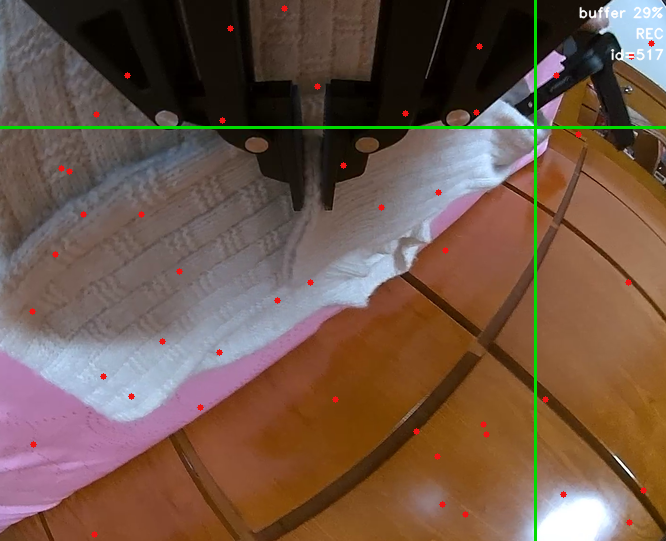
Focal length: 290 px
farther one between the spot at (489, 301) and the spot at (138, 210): spot at (489, 301)
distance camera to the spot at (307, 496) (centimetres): 25.4
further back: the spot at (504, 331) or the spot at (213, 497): spot at (504, 331)
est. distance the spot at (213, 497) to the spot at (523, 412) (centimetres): 40.3
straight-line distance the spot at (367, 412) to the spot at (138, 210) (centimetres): 31.2
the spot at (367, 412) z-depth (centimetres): 31.4
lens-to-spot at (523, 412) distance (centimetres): 28.8
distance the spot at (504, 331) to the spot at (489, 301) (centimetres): 5.3
